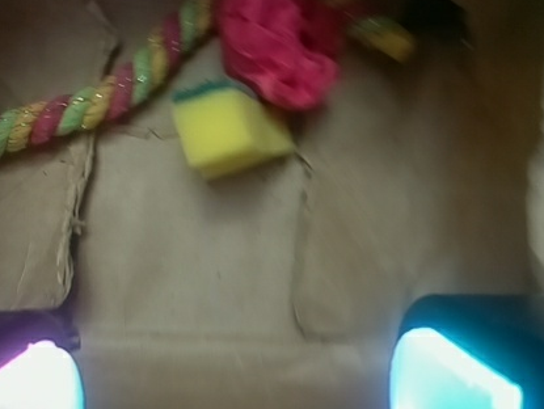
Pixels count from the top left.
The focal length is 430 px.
> Which of the two, the surface at [448, 127] or the surface at [60, 273], is further from the camera?
the surface at [448, 127]
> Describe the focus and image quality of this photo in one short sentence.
The photo is blurry and rather dim, with glaring bright patches at the bottom corners.
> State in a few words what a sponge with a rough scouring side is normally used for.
Scrubbing and washing dishes
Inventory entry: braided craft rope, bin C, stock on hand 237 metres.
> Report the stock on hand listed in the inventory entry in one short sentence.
The stock on hand is 237 metres.
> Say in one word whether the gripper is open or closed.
Open
